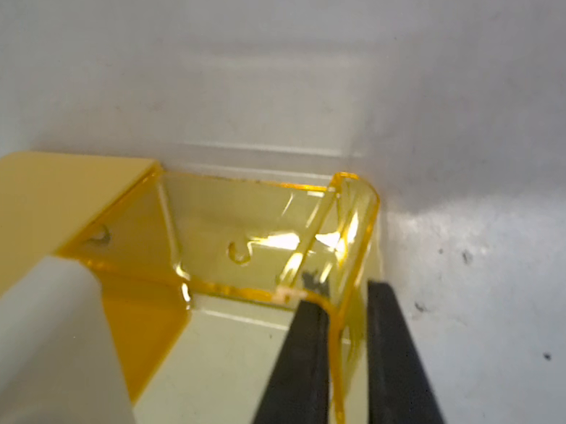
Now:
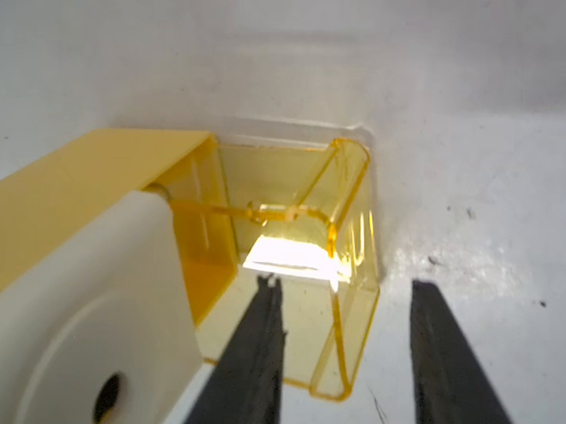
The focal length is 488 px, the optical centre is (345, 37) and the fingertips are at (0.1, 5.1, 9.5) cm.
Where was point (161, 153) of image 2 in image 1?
[89, 197]
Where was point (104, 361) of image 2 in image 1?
out of view
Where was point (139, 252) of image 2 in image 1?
[55, 346]
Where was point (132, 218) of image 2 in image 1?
[42, 301]
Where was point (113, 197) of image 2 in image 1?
[21, 267]
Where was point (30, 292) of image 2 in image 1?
out of view
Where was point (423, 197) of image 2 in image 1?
[410, 238]
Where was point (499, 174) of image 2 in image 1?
[503, 214]
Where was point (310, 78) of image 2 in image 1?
[276, 98]
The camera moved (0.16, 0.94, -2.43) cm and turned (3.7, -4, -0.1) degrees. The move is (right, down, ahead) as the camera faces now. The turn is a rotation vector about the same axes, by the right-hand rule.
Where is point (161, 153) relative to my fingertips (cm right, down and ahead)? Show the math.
Match in image 1: (89, 197)
Lens distortion: small
With the camera's turn undone = (89, 197) rotated by (-3.7, 4, 0.1) degrees = (125, 226)
Parallax in y = 226 - 153 = 73 px
Pixels from centre = 226 - 37 = 189 px
Depth = (focal length * move down - pixels from centre * move ahead) / parallax = (488 * 0.94 - 189 * (-2.43)) / 73 = (458.72 - (-459.27)) / 73 = 917.99 / 73 = 12.6 cm
Right of the camera ≈ -4.8 cm
Down from the camera ≈ 2.8 cm
Offset = (right, down, depth) - fingertips = (-4.8, 2.8, 12.6) - (0.1, 5.1, 9.5) = (-4.9, -2.3, 3.1) cm
Between the fingers? no
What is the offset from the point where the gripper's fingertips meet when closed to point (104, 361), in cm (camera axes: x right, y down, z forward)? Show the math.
Match in image 1: out of view, so can't triangulate
Depth ≈ 9.2 cm
Right of the camera ≈ -4.5 cm
Down from the camera ≈ 5.7 cm
Offset = (right, down, depth) - fingertips = (-4.5, 5.7, 9.2) - (0.1, 5.1, 9.5) = (-4.6, 0.6, -0.3) cm
Between the fingers? maybe
